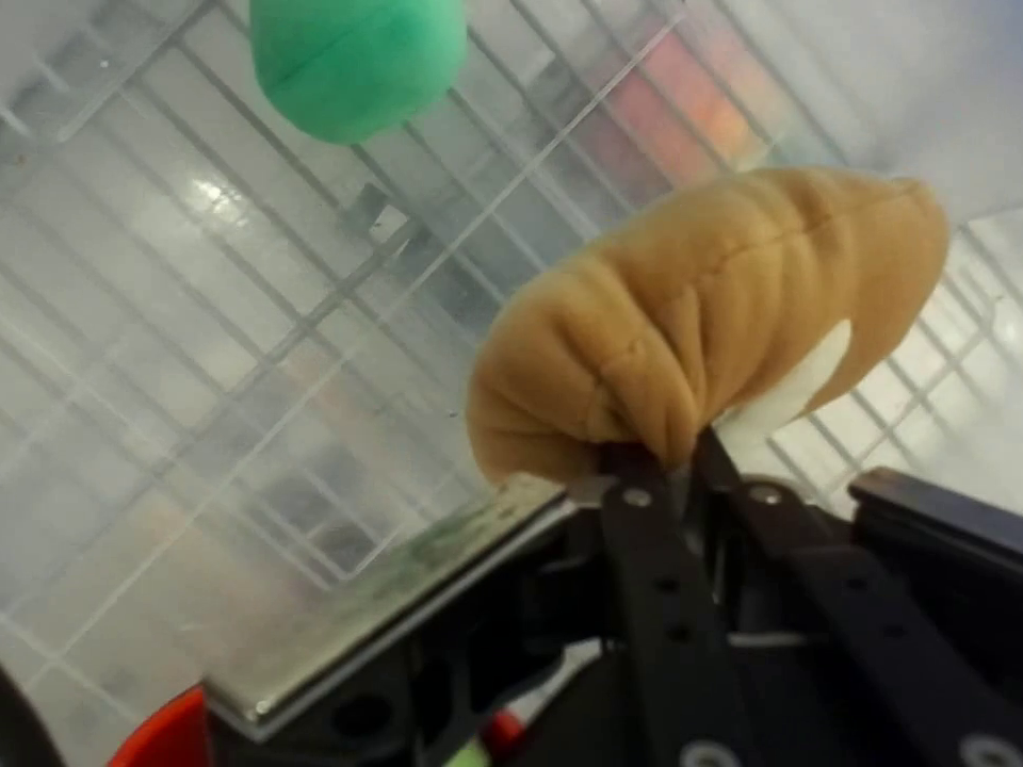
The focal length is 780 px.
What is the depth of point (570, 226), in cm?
29.4
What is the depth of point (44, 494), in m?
0.281
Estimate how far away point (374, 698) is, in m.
0.087
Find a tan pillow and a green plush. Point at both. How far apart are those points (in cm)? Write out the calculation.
Tan pillow: pixel (765, 278), depth ≈ 15.0 cm
Green plush: pixel (358, 60), depth ≈ 22.7 cm
Difference across the image ≈ 12.0 cm
Depth difference = 22.7 − 15.0 = 7.7 cm
Straight-line distance = √(difference across the image² + depth difference²) = √(12.0² + 7.7²) = 14.3 cm
